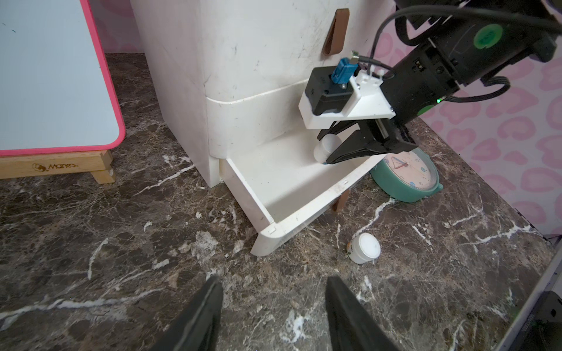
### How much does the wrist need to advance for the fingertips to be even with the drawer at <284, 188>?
Approx. 21.1 cm

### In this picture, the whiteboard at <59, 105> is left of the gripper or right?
Left

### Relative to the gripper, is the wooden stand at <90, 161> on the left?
Yes

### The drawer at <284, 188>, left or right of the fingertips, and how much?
1.5 cm to the right

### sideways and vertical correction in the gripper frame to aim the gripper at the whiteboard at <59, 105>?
22.4 cm to the left; 5.7 cm up

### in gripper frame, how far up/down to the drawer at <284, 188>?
7.3 cm down

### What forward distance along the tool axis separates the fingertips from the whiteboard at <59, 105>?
Approx. 15.1 cm

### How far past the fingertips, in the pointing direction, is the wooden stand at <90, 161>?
Approx. 14.2 cm

